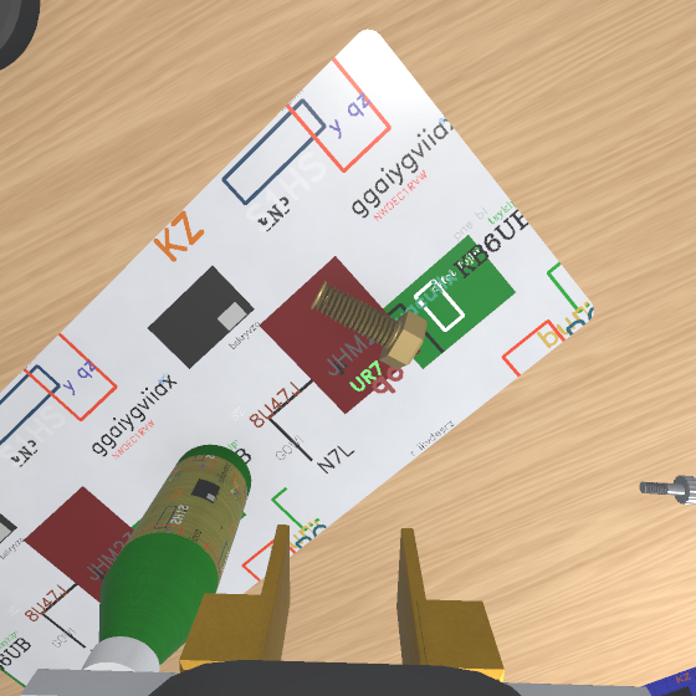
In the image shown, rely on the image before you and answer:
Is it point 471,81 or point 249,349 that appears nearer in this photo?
point 471,81

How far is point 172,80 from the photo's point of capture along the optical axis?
31.1cm

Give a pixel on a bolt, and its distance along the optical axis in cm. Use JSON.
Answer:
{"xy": [374, 325], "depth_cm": 32.6}

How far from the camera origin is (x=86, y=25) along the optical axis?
0.996 ft

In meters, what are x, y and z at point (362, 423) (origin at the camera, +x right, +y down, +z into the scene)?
(0.010, 0.051, 0.369)

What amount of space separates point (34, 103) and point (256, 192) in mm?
136

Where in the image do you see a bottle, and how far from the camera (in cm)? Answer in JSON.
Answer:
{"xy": [170, 562], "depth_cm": 26.0}

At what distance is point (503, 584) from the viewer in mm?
405

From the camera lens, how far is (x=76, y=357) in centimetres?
35.7

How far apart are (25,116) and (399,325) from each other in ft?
0.821

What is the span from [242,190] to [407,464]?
0.688 feet

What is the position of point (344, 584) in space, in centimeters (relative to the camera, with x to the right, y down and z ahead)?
(-0.2, 17.6, 40.5)

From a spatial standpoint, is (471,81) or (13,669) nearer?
(471,81)

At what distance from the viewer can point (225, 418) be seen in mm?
368

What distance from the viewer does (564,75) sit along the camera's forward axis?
1.016 feet

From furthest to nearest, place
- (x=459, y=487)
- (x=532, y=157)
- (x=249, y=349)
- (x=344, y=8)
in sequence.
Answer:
(x=459, y=487), (x=249, y=349), (x=532, y=157), (x=344, y=8)

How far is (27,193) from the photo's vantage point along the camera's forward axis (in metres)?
0.329

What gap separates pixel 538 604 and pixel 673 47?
378 mm

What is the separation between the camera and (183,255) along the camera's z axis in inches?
13.31
